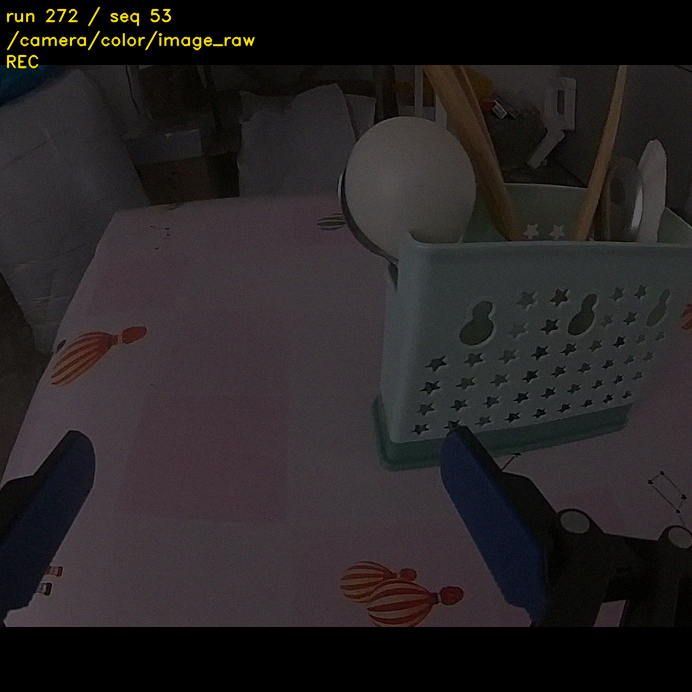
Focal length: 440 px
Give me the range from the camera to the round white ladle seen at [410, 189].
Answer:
0.159m.
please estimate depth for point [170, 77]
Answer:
1.461m.
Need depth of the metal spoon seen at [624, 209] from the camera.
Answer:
0.185m.
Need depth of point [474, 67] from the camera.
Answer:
1.851m.
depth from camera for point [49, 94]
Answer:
0.709m.
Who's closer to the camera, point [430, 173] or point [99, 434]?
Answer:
Point [430, 173].
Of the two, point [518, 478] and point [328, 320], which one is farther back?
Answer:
Point [328, 320].
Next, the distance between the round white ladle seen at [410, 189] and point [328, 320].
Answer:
0.195m.
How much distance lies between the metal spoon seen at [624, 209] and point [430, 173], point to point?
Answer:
0.119m.
